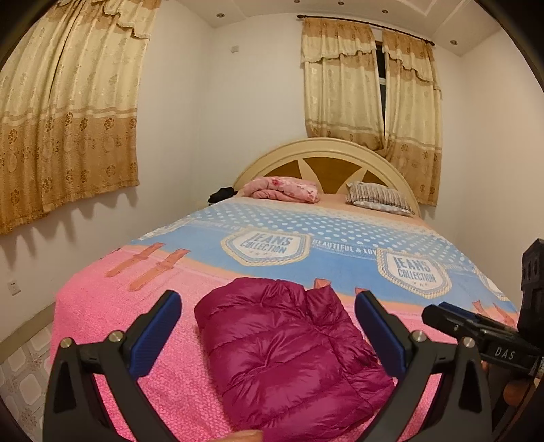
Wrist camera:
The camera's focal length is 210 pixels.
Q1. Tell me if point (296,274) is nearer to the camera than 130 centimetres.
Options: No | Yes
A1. Yes

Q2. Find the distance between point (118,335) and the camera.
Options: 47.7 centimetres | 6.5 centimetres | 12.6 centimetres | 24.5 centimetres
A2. 6.5 centimetres

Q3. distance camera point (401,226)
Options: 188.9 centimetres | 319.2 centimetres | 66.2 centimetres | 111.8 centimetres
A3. 111.8 centimetres

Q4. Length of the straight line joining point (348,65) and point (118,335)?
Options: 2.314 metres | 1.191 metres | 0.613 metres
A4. 2.314 metres

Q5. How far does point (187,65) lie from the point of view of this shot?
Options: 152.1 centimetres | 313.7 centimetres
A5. 152.1 centimetres

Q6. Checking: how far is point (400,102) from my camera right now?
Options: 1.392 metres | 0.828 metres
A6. 1.392 metres

